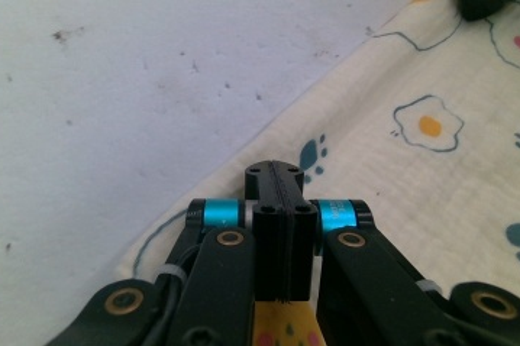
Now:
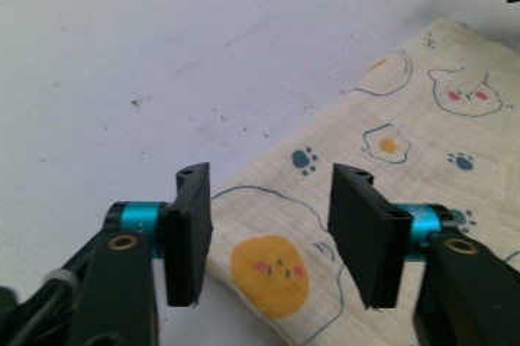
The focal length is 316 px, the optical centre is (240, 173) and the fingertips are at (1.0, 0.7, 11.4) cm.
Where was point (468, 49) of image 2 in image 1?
out of view
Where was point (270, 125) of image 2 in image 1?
[265, 80]
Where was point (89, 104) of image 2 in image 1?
out of view
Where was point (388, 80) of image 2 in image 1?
[435, 28]
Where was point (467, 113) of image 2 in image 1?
out of view
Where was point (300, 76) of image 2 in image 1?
[310, 2]
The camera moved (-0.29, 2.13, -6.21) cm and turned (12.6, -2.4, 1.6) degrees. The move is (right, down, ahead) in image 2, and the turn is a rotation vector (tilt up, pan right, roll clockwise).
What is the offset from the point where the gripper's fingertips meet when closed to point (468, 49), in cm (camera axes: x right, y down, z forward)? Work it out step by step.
In image 1: out of view, so can't triangulate
Depth ~ 26.3 cm
Right of the camera ~ 19.2 cm
Down from the camera ~ -10.5 cm
Offset = (right, down, depth) - fingertips = (19.2, -10.5, 26.3) - (1.0, 0.7, 11.4) = (18.2, -11.2, 14.9) cm
Would closing now pinch that exact spot? no
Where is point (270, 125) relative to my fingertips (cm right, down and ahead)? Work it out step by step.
In image 1: (265, 80)
Lens distortion: small
With the camera's turn undone = (265, 80) rotated by (-12.6, 2.4, -1.6) degrees = (276, 151)
Disparity in y = 151 - 125 = 26 px
Pixels from centre = 151 - 173 = -22 px
Depth = (focal length * move down - pixels from centre * move ahead) / disparity = (316 * 2.13 - (-22) * (-6.21)) / 26 = (673.08 - 136.62) / 26 = 536.46 / 26 = 20.6 cm
Right of the camera = (x - centre x) * depth / focal length = (270 - 240) * 20.6 / 316 = 2.0 cm
Down from the camera = (y - centre y) * depth / focal length = (125 - 173) * 20.6 / 316 = -3.1 cm
Offset = (right, down, depth) - fingertips = (2.0, -3.1, 20.6) - (1.0, 0.7, 11.4) = (1.0, -3.8, 9.2) cm
Would closing now pinch that exact spot? no
